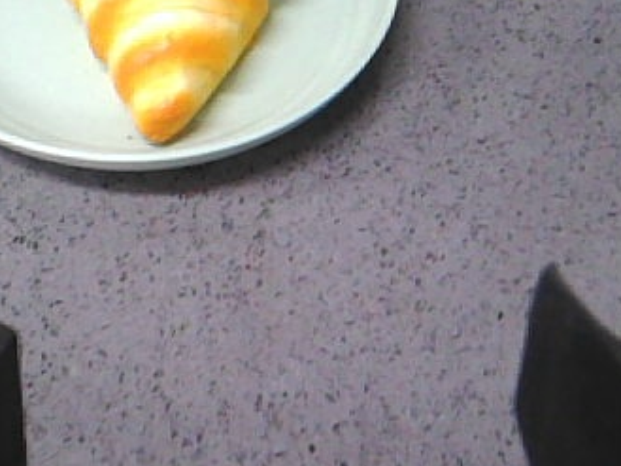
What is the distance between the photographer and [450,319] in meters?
0.300

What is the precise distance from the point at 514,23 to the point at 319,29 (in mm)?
79

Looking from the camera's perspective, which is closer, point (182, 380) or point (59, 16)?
point (182, 380)

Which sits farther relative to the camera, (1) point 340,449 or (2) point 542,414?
(1) point 340,449

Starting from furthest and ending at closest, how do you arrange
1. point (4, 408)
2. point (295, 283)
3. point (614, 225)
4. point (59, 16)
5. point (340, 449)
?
point (59, 16), point (614, 225), point (295, 283), point (340, 449), point (4, 408)

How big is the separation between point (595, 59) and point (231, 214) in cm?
15.6

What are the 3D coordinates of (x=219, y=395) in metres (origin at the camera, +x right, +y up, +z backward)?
(-0.027, -0.048, -0.282)

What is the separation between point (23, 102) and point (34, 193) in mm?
36

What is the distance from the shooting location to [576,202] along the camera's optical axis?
0.326 metres

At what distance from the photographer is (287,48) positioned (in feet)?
1.135

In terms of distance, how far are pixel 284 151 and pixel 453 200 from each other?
61mm

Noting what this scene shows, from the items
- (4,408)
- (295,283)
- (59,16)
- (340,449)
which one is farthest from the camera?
(59,16)

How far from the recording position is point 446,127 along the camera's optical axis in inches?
13.34

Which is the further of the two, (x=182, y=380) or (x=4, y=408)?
(x=182, y=380)

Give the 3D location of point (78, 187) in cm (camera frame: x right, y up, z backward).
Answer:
(-8.0, 1.5, -31.5)

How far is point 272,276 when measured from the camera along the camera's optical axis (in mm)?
303

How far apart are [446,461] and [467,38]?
16.5 cm

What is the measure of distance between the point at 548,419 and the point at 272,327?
188mm

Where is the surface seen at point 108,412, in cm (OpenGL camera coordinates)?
(-5.9, -5.2, -27.7)

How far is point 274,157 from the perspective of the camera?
32.7 cm

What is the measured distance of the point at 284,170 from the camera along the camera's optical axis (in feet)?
1.064

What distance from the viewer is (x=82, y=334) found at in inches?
11.34

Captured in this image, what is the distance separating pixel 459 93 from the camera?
34.8cm
